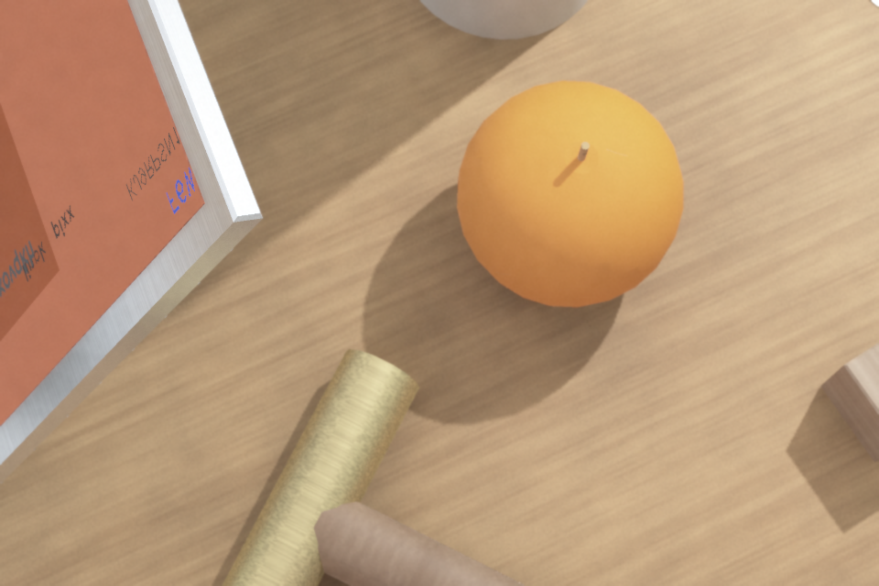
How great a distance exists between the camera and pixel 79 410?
0.56 meters

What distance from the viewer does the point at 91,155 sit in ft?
1.39

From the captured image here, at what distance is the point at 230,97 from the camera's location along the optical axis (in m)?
0.59

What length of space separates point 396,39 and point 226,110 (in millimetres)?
66

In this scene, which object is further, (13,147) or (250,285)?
(250,285)

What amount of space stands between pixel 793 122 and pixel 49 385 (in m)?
0.28

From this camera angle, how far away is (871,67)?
0.60m

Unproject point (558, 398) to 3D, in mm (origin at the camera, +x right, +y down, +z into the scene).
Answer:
(40, 36, 564)

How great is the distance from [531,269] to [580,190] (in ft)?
0.10

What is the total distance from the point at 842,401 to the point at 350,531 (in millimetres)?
170

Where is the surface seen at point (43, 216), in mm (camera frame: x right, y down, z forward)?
(-106, -20, 449)

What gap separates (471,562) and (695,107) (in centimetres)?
18.4

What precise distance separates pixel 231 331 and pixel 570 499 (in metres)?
0.13

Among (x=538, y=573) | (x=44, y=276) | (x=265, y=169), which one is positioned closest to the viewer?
(x=44, y=276)

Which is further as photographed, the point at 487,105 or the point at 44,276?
the point at 487,105

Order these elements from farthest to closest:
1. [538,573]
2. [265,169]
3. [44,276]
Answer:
[265,169] → [538,573] → [44,276]

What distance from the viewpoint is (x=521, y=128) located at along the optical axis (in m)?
0.52

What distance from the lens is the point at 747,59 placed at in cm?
60.1

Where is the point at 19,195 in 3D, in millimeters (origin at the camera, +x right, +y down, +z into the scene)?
(-115, -27, 458)

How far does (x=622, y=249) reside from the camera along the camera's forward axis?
0.52 m

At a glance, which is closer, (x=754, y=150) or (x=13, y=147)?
(x=13, y=147)

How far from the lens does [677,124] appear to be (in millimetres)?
593

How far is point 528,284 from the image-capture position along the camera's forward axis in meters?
0.53
